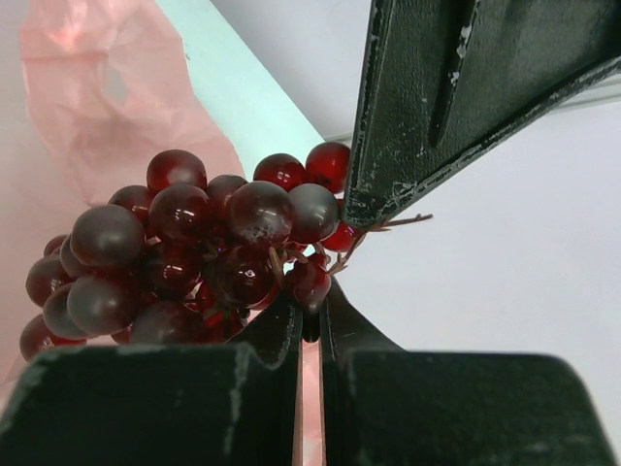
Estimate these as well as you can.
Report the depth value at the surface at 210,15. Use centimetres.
49.2

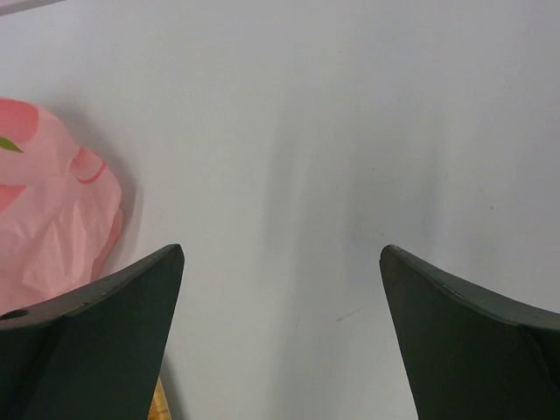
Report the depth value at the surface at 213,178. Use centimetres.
37.0

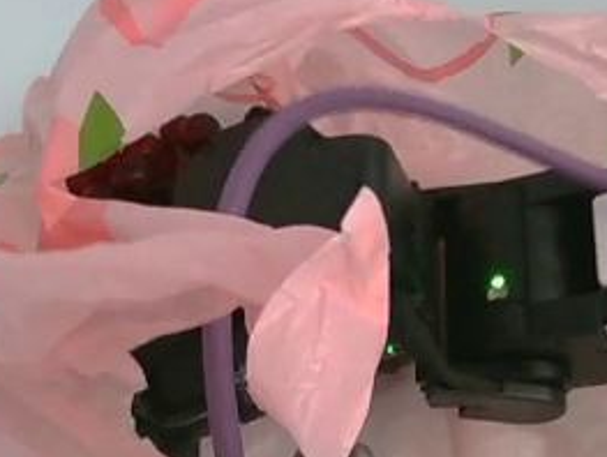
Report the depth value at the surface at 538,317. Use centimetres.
30.6

